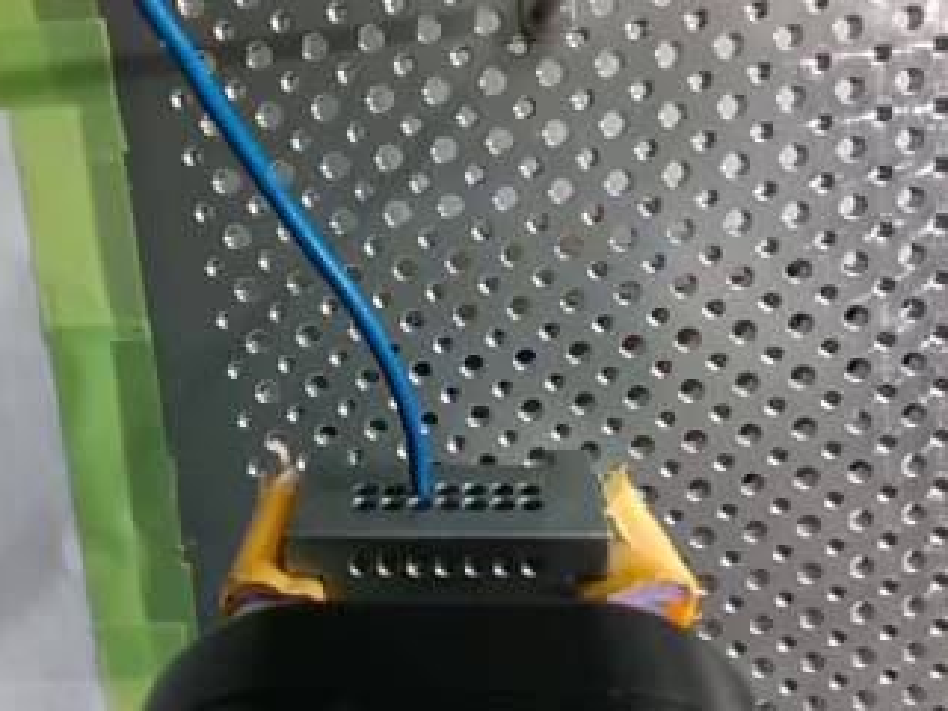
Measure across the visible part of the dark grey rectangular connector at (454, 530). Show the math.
True span: about 4.1 cm
Endpoints: (287, 539), (607, 523)
Span in the image = sqrt((607 - 287)^2 + (539 - 523)^2) = 320 px
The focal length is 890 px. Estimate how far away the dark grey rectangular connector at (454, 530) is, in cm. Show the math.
Distance from the camera = focal length * true span / span in the image = 890 * 4.1 / 320 = 11.4 cm
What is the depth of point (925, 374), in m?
0.331
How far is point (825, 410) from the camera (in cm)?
33.6
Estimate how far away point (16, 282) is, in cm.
33.8
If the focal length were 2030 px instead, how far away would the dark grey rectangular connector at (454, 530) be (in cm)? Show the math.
Distance from the camera = focal length * true span / span in the image = 2030 * 4.1 / 320 = 26.0 cm
